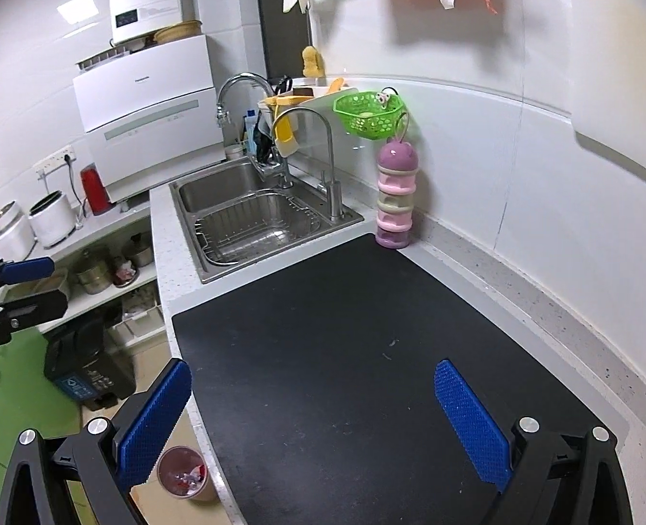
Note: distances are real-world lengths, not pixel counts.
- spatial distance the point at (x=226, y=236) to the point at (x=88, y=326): 95.4 centimeters
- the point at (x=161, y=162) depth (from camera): 102.3 centimeters
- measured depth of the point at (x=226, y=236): 88.7 centimeters
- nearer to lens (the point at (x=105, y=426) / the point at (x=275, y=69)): the point at (x=105, y=426)
